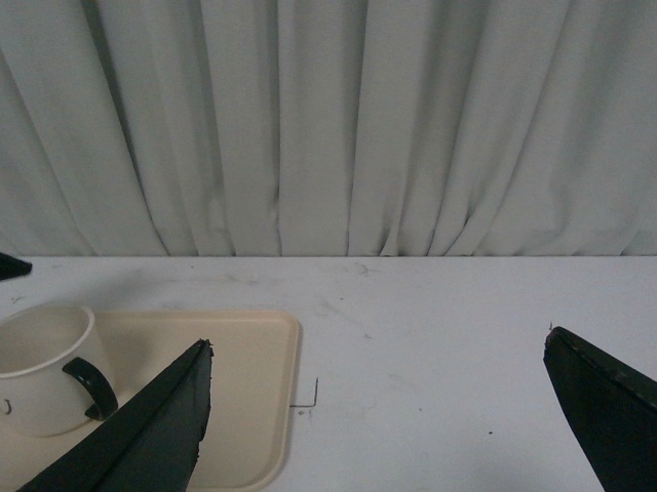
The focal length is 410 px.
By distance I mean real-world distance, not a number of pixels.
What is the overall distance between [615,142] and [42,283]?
790mm

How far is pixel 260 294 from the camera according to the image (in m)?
0.554

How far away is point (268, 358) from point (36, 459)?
0.722 feet

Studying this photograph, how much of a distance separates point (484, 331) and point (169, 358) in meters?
0.364

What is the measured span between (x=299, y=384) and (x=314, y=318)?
0.107 metres

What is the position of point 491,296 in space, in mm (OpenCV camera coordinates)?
(216, 61, 544)

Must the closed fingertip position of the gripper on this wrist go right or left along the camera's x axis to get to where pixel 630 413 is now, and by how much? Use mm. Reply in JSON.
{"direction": "right", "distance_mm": 46}

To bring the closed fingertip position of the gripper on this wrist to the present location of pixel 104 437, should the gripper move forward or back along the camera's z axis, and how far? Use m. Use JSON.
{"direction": "back", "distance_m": 0.030}

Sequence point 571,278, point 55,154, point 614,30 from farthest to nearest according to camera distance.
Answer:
1. point 571,278
2. point 55,154
3. point 614,30

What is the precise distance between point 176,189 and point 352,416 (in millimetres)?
379

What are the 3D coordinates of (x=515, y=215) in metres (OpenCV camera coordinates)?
(0.261, -0.050, 0.569)

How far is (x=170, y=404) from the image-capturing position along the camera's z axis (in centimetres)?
8.1

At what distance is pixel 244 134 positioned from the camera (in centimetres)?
49.5

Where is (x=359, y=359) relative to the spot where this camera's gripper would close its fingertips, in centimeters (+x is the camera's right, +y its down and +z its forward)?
(2.6, 9.7, 35.0)

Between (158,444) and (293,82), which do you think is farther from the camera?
(293,82)

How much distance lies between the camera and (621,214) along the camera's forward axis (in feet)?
1.854

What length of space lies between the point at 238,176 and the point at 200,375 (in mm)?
464

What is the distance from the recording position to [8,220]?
1.969 ft

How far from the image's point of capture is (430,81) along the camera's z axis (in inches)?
18.66

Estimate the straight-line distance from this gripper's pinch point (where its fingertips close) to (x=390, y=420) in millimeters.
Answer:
318

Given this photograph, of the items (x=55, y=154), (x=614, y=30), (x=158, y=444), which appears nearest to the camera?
(x=158, y=444)

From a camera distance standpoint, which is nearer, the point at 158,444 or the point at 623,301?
the point at 158,444

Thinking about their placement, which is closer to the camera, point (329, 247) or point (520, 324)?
point (520, 324)

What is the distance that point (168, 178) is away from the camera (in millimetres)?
552

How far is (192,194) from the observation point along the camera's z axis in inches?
21.67

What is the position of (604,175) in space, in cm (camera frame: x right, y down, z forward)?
(35.8, -9.8, 52.8)

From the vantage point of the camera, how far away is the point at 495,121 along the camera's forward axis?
1.583ft
